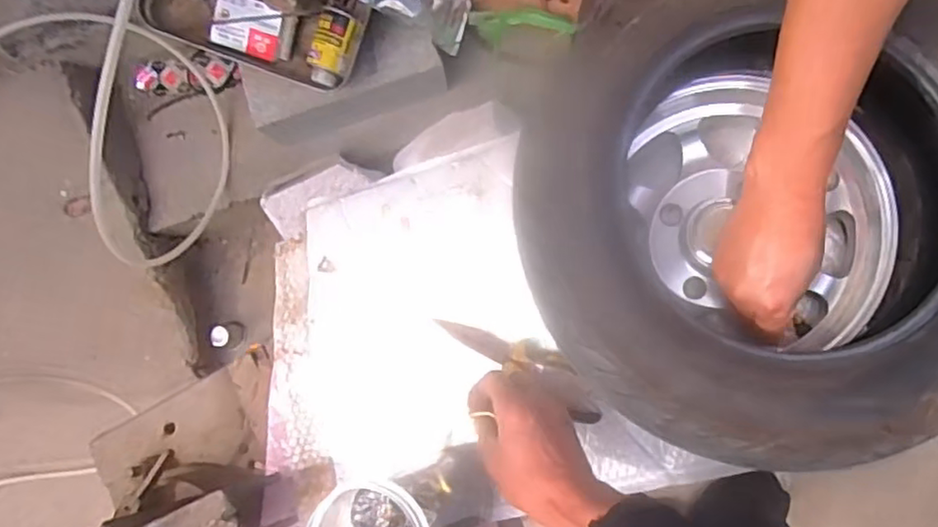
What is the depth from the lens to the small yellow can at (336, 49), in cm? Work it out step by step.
Opposite edges: (342, 12), (323, 87)
Real size across the line of sight ≈ 12.2 cm
Apparent size = √((342 - 323)² + (87 - 12)²) = 77 px
Focal length ≈ 650 px
Depth = focal length · real size / apparent size = 650 · 12.2 / 77 = 103.0 cm
